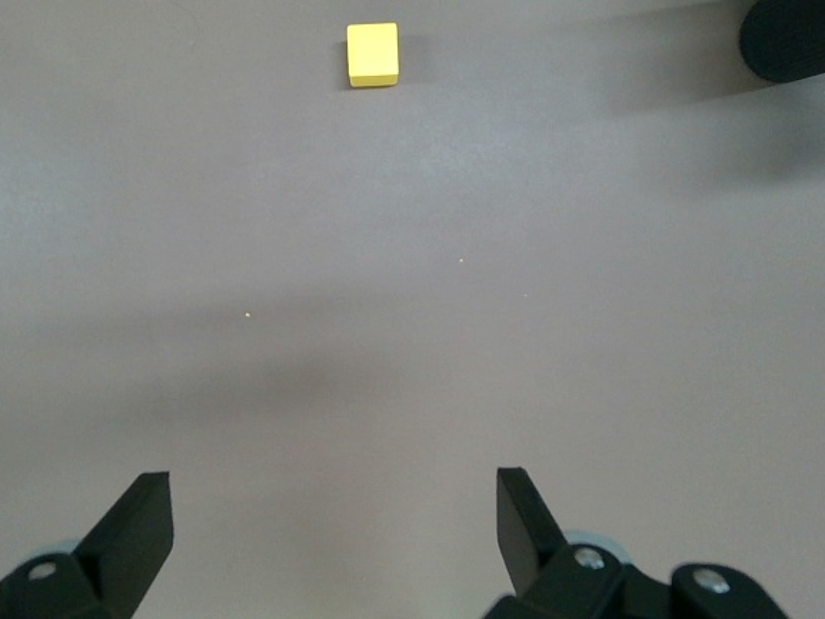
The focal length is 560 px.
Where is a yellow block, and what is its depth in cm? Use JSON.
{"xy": [372, 55], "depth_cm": 54.3}
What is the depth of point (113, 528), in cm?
11.9
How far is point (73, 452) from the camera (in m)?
0.646
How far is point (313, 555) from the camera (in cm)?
66.0
